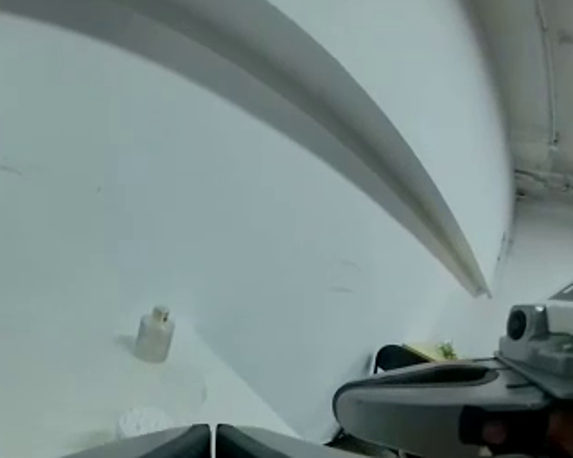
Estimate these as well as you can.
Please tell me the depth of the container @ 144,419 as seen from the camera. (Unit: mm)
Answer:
188 mm
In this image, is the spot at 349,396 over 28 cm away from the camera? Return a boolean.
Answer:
false
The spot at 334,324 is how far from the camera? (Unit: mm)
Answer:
1069 mm
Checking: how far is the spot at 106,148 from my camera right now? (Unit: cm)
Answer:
45.1 cm
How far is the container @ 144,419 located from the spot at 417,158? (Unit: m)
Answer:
1.077 m
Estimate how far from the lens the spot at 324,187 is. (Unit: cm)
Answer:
89.7 cm
